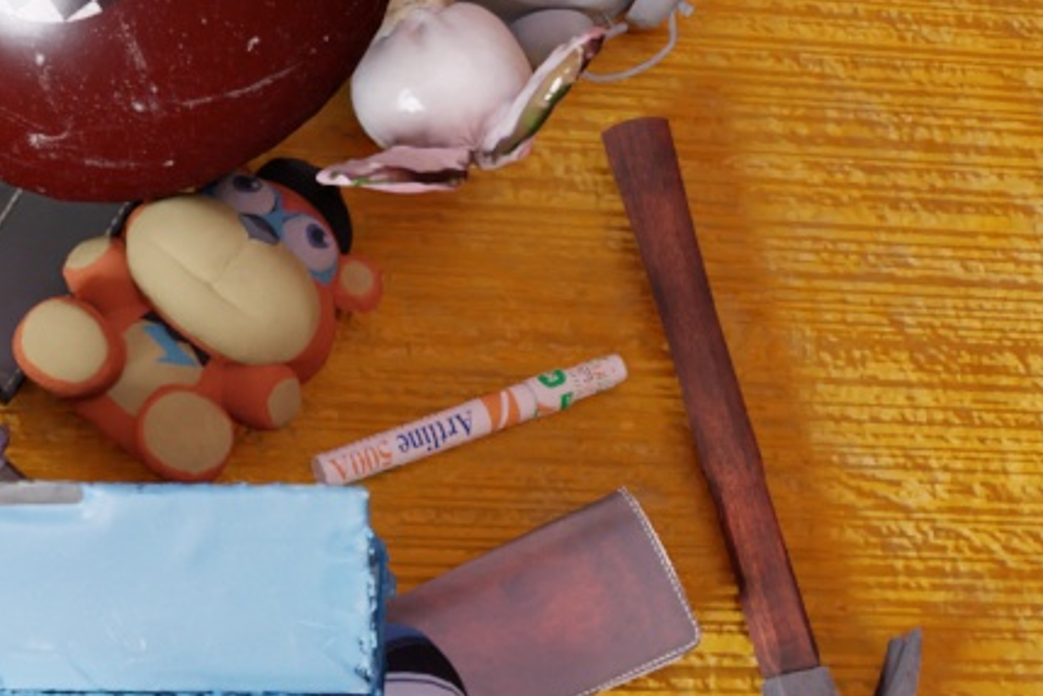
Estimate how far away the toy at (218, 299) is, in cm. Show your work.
Edge pixels: (309, 164), (109, 437)
True span across the view ≈ 13.9 cm
Apparent span = √((309 − 109)² + (437 − 164)²) = 338 px
Focal length ≈ 2230 px
Depth = focal length × true span ÷ apparent span = 2230 × 13.9 ÷ 338 = 91.7 cm
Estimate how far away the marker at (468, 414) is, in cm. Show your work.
Edge pixels: (314, 475), (626, 364)
True span across the view ≈ 14.2 cm
Apparent span = √((626 − 314)² + (475 − 364)²) = 331 px
Depth = focal length × true span ÷ apparent span = 2230 × 14.2 ÷ 331 = 95.7 cm
